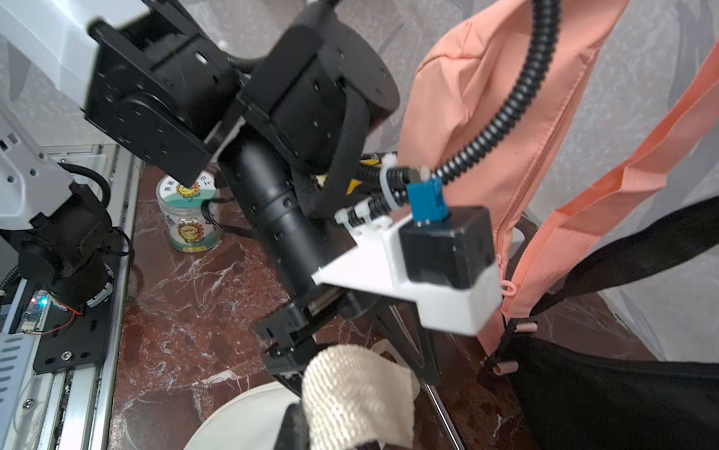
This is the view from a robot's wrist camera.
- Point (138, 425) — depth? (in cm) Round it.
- 32 centimetres
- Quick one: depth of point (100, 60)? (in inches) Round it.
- 6 inches
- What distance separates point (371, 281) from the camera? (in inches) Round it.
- 7 inches
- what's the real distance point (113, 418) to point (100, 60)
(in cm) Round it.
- 34 centimetres
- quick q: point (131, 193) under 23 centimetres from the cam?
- no
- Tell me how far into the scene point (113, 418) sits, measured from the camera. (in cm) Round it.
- 31 centimetres
